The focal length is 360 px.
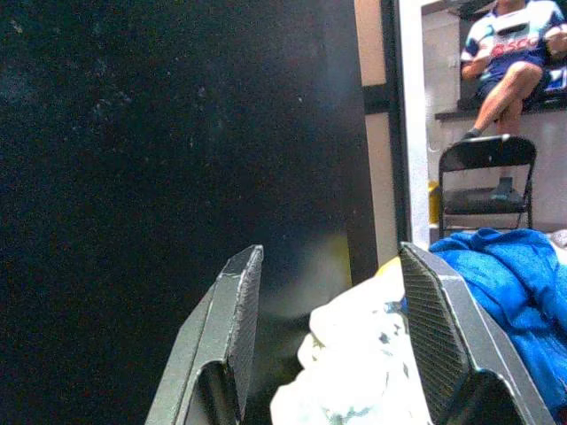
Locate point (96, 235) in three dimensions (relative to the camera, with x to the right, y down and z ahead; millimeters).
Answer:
(-128, 15, 243)

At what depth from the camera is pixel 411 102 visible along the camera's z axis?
1.29 m

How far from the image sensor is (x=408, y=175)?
4.276ft

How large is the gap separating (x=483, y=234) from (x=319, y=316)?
0.24 metres

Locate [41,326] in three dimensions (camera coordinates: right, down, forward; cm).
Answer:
(-14.9, 6.8, 21.9)

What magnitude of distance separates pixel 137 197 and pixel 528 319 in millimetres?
404

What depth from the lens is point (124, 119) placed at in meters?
0.26

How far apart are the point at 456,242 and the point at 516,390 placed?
46.8cm

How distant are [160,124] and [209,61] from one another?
0.08 metres

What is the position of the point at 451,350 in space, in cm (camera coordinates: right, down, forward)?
(3.5, 2.8, 7.5)

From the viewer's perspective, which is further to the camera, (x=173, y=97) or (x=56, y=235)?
(x=173, y=97)

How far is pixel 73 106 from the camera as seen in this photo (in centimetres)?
22.9

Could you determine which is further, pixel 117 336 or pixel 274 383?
pixel 274 383

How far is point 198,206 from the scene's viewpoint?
1.024 feet

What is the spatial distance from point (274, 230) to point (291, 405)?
0.18 metres

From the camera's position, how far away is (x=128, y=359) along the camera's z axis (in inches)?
10.45

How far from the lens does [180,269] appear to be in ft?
0.98

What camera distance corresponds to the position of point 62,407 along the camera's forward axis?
0.23 m

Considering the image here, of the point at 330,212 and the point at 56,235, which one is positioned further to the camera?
the point at 330,212

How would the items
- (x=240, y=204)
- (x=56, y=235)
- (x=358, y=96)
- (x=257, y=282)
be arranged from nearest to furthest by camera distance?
(x=257, y=282), (x=56, y=235), (x=240, y=204), (x=358, y=96)

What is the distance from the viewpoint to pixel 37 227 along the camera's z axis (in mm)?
216

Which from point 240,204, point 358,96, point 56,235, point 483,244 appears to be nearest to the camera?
point 56,235

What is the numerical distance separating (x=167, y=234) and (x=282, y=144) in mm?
175
